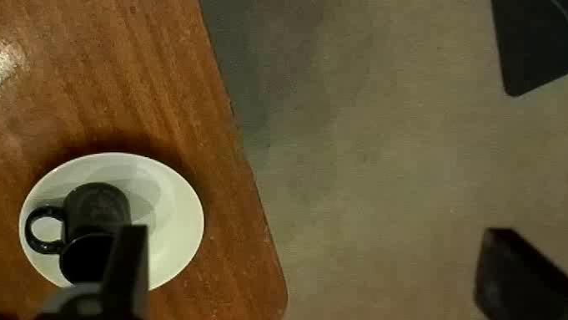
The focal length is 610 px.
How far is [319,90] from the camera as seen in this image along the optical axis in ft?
5.696

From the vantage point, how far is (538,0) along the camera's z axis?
177.0 centimetres

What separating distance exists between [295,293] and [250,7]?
3.447 feet

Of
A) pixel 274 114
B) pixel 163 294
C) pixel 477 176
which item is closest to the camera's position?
pixel 163 294

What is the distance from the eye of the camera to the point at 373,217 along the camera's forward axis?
2050mm

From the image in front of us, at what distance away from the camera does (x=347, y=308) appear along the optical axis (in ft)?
7.427

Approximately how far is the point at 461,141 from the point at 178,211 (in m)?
1.396

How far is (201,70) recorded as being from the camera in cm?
67.3

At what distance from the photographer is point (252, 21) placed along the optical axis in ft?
5.152

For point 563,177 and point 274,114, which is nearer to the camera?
point 274,114

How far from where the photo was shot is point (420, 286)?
90.39 inches

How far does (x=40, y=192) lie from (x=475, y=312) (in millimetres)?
2111

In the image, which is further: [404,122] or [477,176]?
[477,176]

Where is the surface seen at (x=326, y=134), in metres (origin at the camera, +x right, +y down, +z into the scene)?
(0.118, -0.072, 1.824)

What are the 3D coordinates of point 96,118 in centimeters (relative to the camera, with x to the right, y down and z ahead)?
(-21.0, -4.7, 66.7)

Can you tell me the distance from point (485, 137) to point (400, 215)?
35.0 centimetres

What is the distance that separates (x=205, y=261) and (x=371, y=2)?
3.383 ft

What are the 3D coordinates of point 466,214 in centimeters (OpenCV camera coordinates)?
(59.8, 18.3, 214.5)

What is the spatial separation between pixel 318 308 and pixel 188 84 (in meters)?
1.685

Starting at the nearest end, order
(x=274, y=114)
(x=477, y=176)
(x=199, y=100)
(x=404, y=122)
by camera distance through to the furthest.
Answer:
(x=199, y=100)
(x=274, y=114)
(x=404, y=122)
(x=477, y=176)

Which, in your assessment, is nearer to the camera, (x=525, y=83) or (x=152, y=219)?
(x=152, y=219)

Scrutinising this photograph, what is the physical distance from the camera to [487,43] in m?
1.800

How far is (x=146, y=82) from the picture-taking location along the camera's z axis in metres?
0.661
